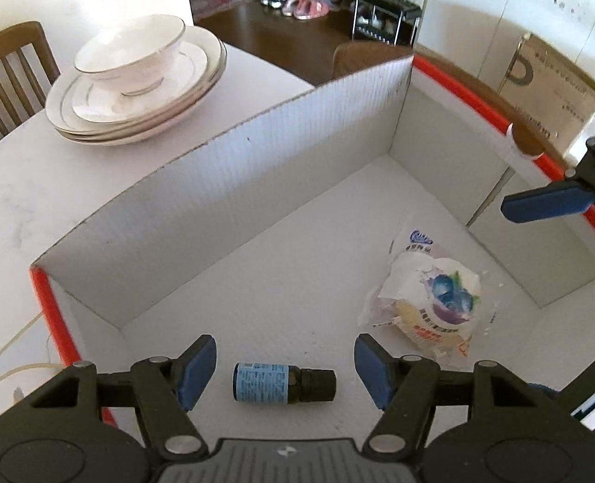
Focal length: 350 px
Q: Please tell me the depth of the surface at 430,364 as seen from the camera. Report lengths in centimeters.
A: 9.4
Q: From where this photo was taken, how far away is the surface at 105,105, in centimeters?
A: 30.2
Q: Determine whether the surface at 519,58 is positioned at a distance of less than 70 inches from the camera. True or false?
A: true
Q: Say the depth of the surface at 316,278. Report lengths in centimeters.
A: 25.0
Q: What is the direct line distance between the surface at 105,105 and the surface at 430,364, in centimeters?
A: 36.4
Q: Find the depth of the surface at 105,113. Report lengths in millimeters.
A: 294
